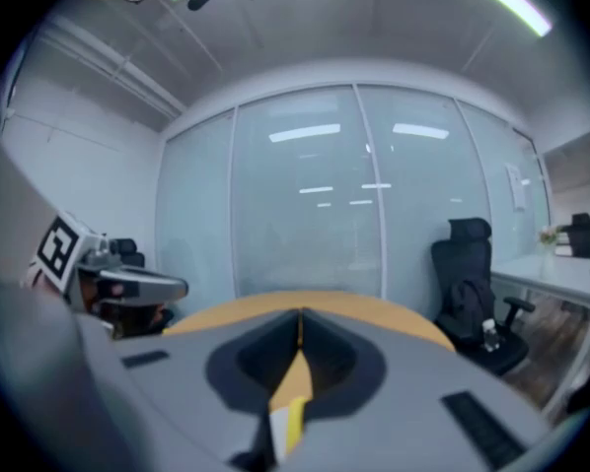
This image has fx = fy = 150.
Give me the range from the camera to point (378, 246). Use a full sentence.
Point (378, 246) appears at a camera distance of 86.9 centimetres.
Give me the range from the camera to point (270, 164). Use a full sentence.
Point (270, 164) appears at a camera distance of 103.3 centimetres.
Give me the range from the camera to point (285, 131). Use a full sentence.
Point (285, 131) appears at a camera distance of 101.0 centimetres.
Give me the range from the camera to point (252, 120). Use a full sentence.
Point (252, 120) appears at a camera distance of 107.7 centimetres.
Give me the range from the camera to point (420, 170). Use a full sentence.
Point (420, 170) appears at a camera distance of 79.5 centimetres.
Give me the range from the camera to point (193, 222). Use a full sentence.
Point (193, 222) appears at a camera distance of 120.3 centimetres.
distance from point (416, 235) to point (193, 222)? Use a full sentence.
The 3D distance between point (416, 235) and point (193, 222) comes to 176.3 centimetres.
